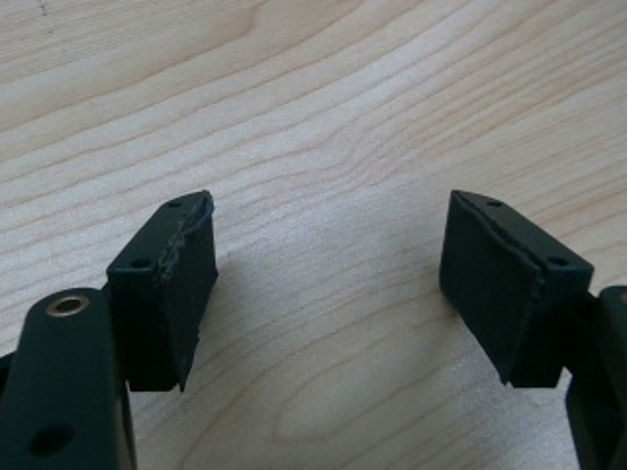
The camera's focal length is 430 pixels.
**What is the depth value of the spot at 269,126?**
approximately 0.129 meters

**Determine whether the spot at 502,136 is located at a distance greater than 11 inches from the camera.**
no

